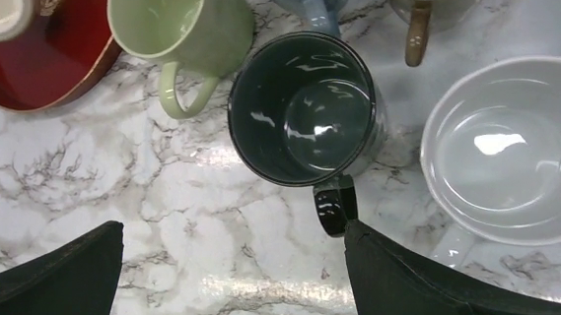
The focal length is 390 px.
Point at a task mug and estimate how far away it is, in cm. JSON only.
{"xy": [308, 113], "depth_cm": 30.5}
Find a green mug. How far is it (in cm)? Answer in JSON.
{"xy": [178, 15], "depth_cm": 34.3}
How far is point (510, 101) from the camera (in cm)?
23.0
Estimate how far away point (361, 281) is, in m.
0.128
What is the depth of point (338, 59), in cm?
24.1
